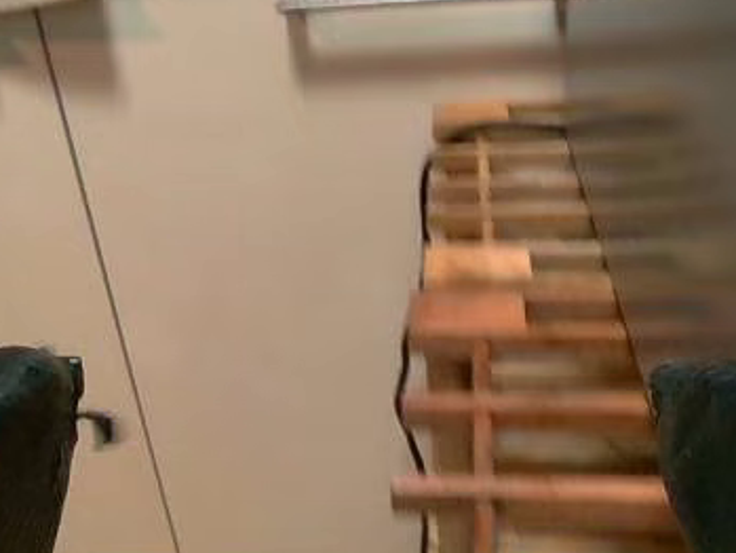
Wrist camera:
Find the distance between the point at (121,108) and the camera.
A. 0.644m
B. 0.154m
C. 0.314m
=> A.
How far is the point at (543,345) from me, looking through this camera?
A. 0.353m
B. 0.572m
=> A.
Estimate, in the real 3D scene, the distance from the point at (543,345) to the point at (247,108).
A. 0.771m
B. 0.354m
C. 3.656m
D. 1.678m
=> B.
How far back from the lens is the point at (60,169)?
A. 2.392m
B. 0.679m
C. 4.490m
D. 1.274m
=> B.
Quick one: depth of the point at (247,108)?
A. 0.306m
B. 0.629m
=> B.
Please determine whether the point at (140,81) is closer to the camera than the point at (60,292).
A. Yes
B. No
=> A.
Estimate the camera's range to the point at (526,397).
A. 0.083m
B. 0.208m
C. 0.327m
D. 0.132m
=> C.
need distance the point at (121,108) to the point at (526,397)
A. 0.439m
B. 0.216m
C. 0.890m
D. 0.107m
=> A.
